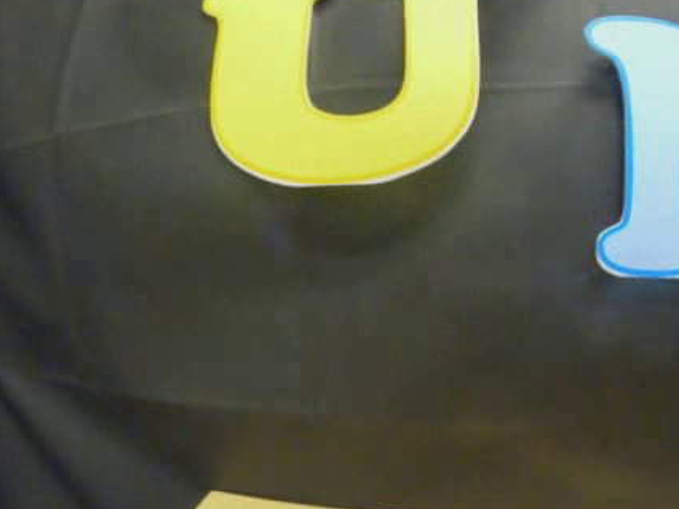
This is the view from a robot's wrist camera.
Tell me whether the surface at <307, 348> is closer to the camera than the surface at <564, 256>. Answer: No
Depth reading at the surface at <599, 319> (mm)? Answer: Approximately 490 millimeters
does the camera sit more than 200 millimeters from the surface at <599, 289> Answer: Yes
